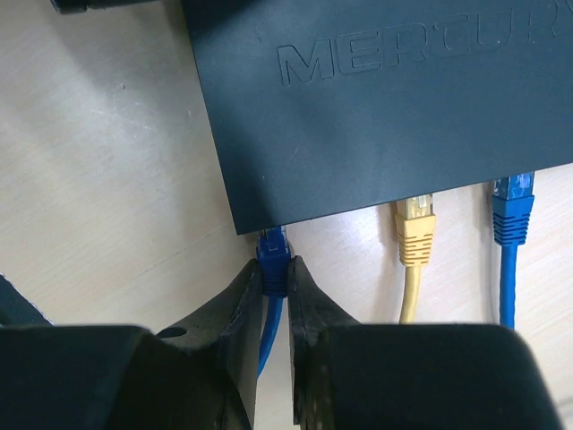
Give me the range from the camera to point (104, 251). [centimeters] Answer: Around 14.2 centimeters
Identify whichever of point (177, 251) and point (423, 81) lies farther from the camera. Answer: Point (177, 251)
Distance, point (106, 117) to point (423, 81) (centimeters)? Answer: Around 10.9 centimeters
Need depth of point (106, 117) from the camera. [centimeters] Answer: Around 12.7 centimeters
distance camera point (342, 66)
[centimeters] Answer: Around 10.4 centimeters
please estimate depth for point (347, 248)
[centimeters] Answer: Around 15.3 centimeters
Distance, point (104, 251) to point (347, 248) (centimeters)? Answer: Around 10.0 centimeters
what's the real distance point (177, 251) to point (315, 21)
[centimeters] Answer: Around 9.9 centimeters
